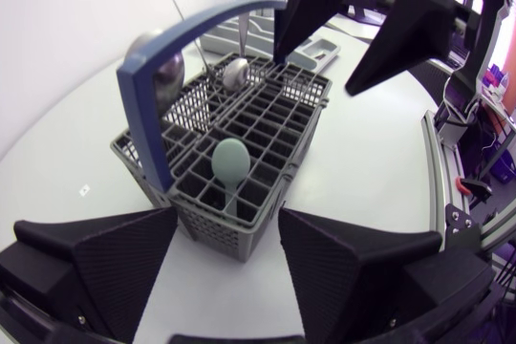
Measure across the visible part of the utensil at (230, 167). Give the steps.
True size ≈ 4.9 cm
Endpoints: (230, 139), (230, 214)
Size in the image = 214 − 139 = 75 px
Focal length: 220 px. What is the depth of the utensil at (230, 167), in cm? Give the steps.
Distance from the camera = focal length × true size / size in the image = 220 × 4.9 / 75 = 14.4 cm
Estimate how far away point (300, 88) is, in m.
0.227
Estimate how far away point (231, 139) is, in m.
0.132
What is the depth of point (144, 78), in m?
0.090
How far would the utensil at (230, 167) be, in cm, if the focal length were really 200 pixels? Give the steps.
Distance from the camera = focal length × true size / size in the image = 200 × 4.9 / 75 = 13.1 cm
